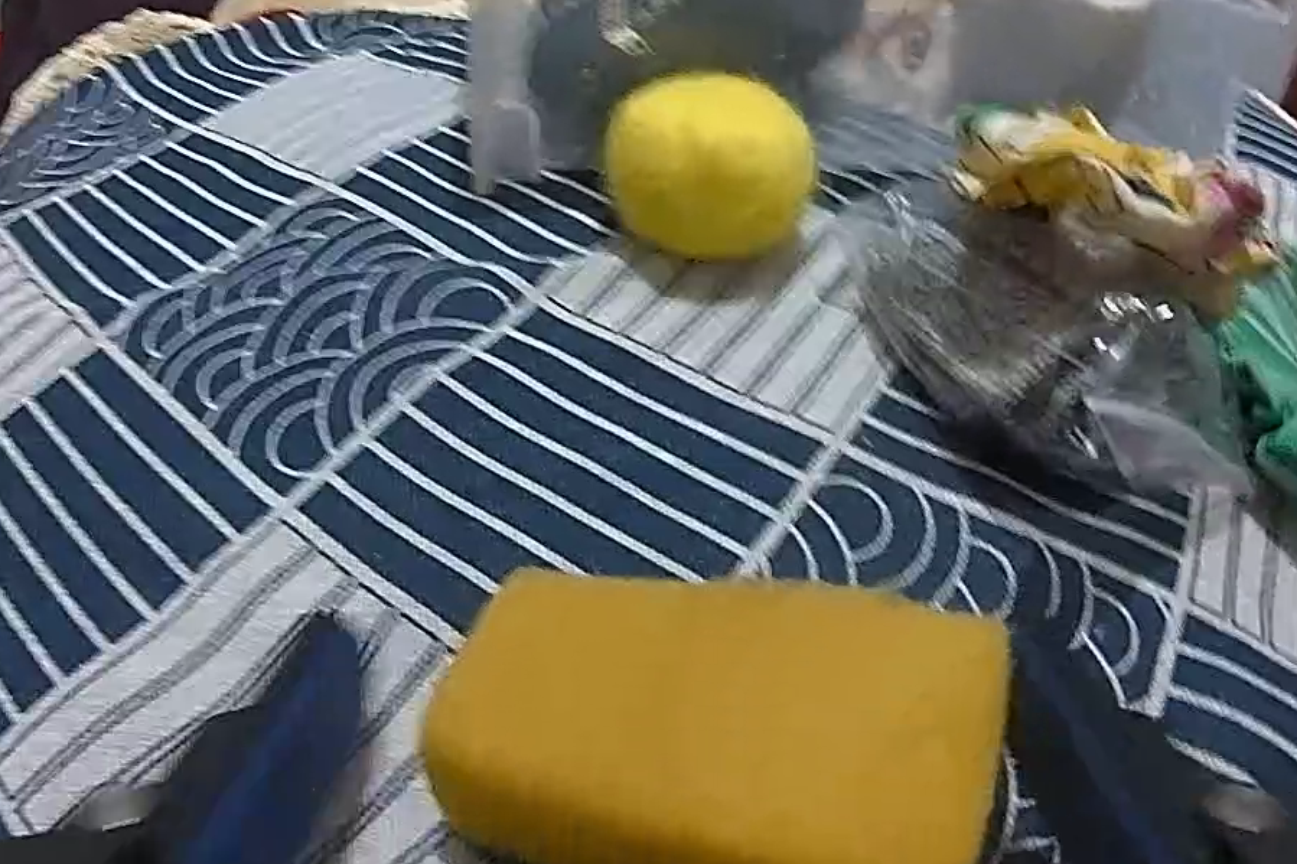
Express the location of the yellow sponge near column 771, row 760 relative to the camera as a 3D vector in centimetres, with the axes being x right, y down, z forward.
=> (1.0, 4.0, 8.9)
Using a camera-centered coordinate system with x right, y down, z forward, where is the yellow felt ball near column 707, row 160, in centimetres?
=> (0.6, -4.8, 18.2)
